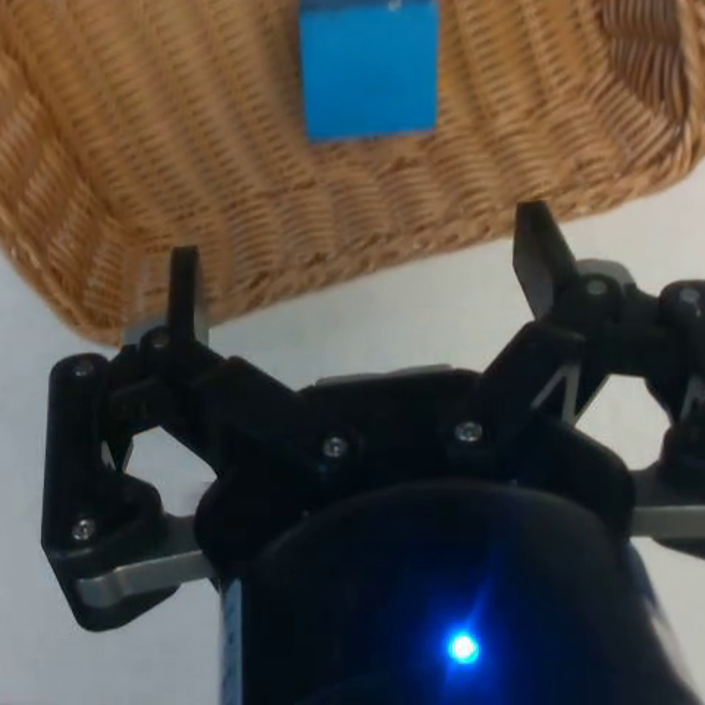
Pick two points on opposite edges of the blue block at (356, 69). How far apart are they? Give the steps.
Physical size ≈ 4.9 cm
Endpoints: (303, 69), (436, 69)
Size in pixels = 436 - 303 = 133 px
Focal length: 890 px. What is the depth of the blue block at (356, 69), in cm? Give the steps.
Distance = focal length * physical size / size in pixels = 890 * 4.9 / 133 = 32.8 cm
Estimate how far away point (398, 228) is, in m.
0.39
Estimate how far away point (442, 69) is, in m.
0.39
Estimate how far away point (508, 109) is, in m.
0.40
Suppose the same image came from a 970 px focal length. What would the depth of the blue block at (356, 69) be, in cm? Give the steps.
Distance = focal length * physical size / size in pixels = 970 * 4.9 / 133 = 35.7 cm
